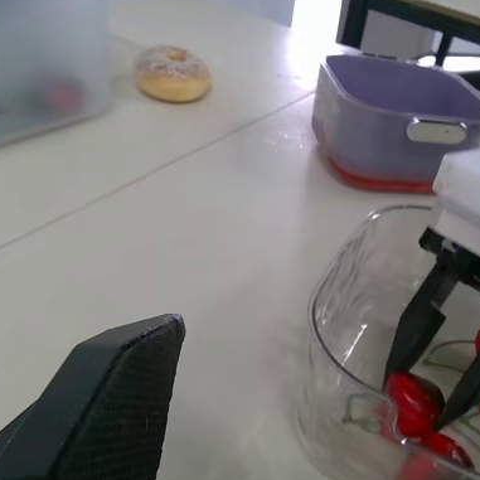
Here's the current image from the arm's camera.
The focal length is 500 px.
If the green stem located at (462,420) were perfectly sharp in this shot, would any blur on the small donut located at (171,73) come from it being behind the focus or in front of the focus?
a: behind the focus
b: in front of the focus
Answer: a: behind the focus
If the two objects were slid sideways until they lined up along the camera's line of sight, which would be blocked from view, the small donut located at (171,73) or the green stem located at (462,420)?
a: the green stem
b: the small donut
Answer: b: the small donut
